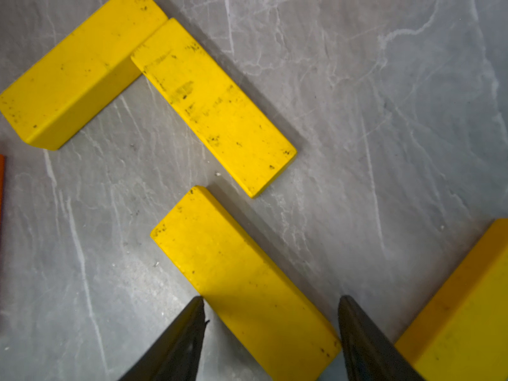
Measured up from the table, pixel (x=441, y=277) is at 0.0 centimetres.
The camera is 11.0 centimetres above the table.
